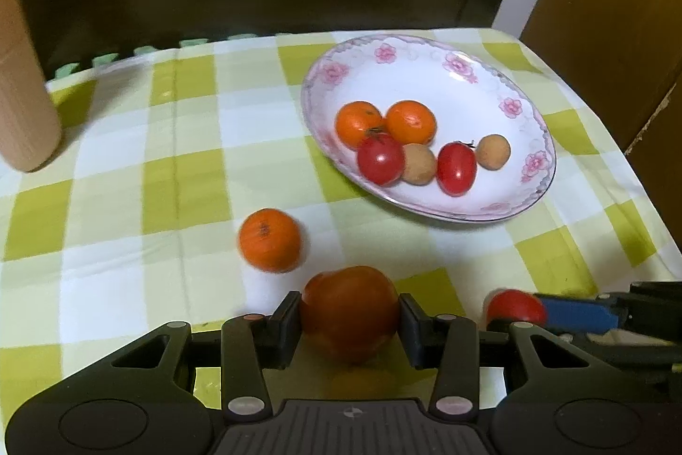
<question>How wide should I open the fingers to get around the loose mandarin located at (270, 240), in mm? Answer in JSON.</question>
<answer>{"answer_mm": 32}</answer>
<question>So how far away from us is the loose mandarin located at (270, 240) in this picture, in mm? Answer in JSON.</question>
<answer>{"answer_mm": 163}</answer>
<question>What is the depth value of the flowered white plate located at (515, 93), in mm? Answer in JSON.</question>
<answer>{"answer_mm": 253}</answer>
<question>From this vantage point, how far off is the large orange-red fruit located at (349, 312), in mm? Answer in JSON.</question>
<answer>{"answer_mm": 123}</answer>
